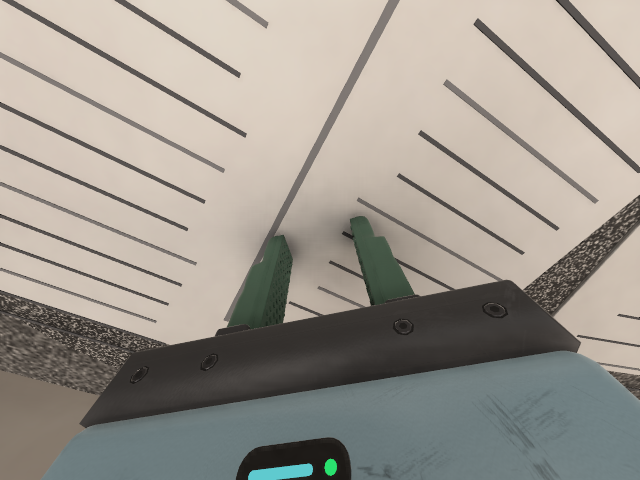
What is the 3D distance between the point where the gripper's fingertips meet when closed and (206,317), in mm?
112

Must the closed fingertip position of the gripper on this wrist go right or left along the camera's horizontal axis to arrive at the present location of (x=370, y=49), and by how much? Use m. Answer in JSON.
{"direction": "right", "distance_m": 0.023}

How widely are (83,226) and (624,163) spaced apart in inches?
12.56

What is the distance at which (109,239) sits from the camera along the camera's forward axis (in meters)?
0.152

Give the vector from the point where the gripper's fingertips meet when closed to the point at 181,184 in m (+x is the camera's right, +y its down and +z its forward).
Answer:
(-0.079, -0.032, -0.017)

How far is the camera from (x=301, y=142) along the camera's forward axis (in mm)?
126

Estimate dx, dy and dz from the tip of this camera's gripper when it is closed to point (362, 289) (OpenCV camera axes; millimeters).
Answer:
(31, 36, 20)

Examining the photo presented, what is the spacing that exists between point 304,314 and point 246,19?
0.174 meters

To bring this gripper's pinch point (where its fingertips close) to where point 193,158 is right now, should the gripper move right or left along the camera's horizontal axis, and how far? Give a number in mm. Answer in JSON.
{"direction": "left", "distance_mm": 69}

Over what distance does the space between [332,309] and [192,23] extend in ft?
0.588

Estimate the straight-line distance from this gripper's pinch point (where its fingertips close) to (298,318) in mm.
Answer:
72

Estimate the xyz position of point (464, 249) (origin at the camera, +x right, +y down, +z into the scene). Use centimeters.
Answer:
(9.6, 0.6, 15.7)

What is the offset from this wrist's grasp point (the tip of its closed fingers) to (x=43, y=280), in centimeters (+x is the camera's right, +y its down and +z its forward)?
(-19.5, 2.9, 1.4)

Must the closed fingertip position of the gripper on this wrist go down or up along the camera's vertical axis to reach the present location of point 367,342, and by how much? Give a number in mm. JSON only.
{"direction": "down", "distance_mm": 24}

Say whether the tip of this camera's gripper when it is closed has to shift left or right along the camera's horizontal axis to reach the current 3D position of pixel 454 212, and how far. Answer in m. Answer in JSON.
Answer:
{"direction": "right", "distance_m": 0.082}

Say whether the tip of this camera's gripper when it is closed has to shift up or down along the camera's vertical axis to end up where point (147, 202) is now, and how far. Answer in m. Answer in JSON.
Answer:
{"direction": "up", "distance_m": 0.022}

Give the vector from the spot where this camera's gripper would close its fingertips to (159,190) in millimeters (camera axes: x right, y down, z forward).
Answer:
(-93, -28, -16)

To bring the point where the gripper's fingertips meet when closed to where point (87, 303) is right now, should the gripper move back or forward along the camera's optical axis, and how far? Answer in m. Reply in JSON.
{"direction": "forward", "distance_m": 0.024}

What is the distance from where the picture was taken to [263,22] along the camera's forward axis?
0.336ft

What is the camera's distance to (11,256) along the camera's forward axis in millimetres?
157
